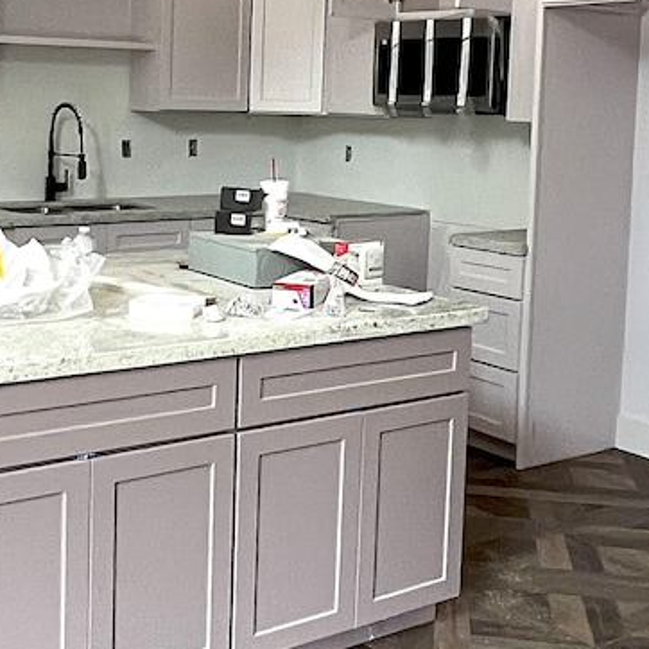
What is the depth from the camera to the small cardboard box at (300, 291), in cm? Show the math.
Opposite edges: (271, 290), (329, 290)
Actual size across the view ≈ 14.4 cm
Size in the image = 329 - 271 = 58 px
Focal length ≈ 1220 px
Distance = focal length * actual size / size in the image = 1220 * 14.4 / 58 = 302.9 cm
